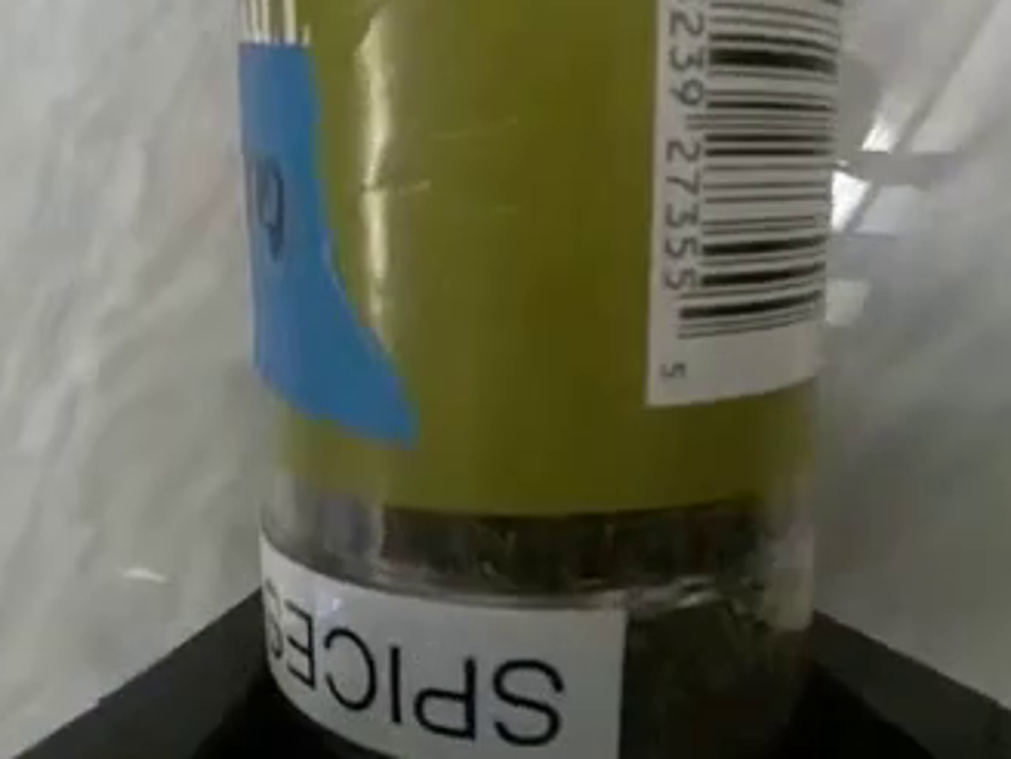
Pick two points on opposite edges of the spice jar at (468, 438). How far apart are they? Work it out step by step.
True size ≈ 3.6 cm
Opposite edges: (285, 438), (806, 438)
Apparent size = 806 - 285 = 521 px
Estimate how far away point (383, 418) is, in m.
0.064
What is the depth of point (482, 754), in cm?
6.6
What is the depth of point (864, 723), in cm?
7.4
